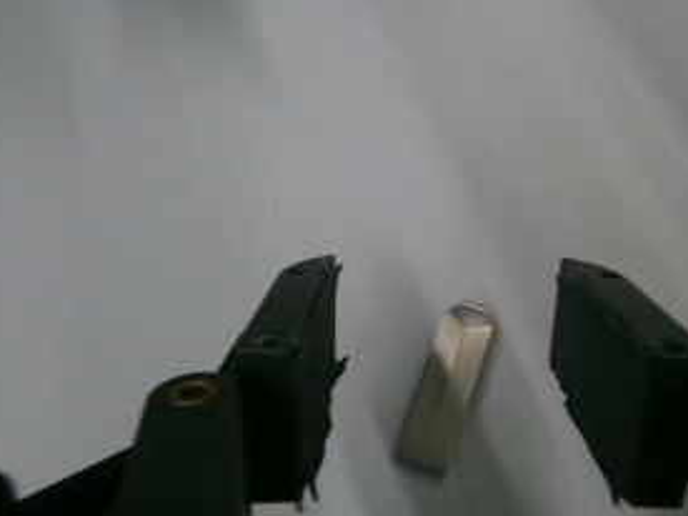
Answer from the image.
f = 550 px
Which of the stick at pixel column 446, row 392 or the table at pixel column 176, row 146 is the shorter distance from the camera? The stick, it seems.
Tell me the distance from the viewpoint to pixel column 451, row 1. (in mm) The camera is 168 mm from pixel column 451, row 1.
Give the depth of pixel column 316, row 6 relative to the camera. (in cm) I'd say 18 cm.
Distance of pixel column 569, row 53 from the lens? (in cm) Maybe 15 cm.
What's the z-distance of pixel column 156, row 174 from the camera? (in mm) Estimated at 160 mm.
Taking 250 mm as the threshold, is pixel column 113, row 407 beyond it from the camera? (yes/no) no
